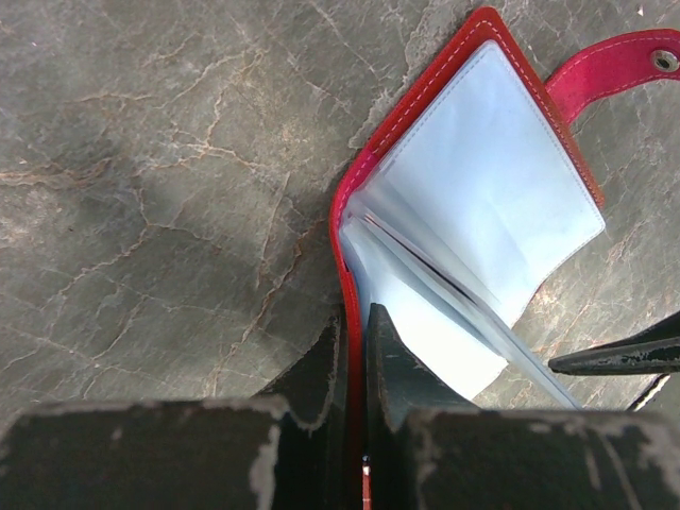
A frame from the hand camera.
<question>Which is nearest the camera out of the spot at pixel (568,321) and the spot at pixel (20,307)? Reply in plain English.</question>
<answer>Going with the spot at pixel (20,307).</answer>
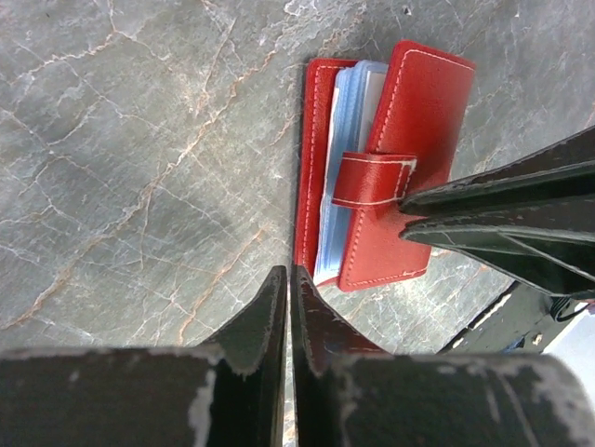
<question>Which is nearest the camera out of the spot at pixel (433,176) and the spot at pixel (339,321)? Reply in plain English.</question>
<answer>Going with the spot at pixel (339,321).</answer>
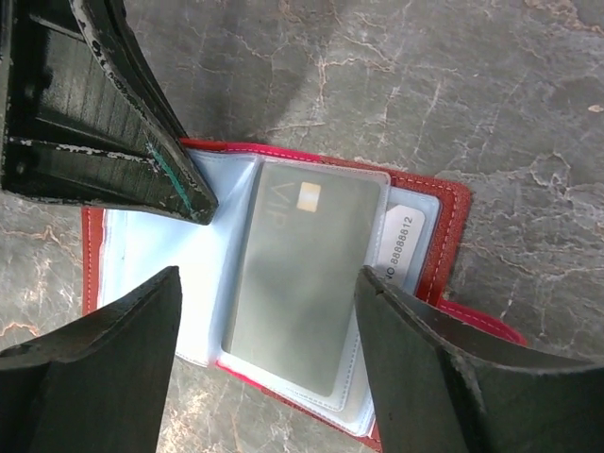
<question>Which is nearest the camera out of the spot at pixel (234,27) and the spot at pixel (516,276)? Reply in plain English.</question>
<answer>Going with the spot at pixel (516,276).</answer>
